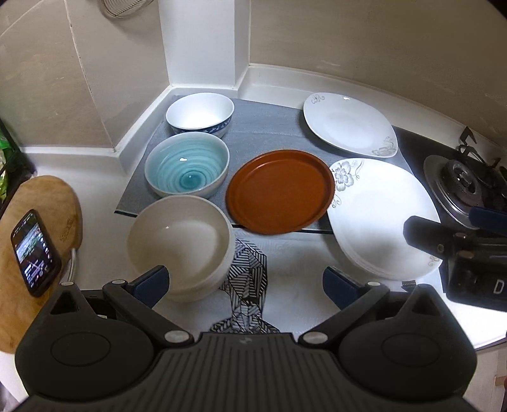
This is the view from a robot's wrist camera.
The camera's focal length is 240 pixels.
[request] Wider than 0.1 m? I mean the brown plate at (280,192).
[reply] yes
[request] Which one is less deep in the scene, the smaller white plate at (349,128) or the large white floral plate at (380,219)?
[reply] Should be the large white floral plate.
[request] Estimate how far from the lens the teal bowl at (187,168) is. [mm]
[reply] Approximately 366 mm.
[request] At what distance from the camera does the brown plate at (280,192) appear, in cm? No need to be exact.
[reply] Around 32 cm.
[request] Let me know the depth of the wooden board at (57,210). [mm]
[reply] It's about 311 mm away.
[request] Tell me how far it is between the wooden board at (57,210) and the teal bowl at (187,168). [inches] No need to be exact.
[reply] Looks like 10 in.
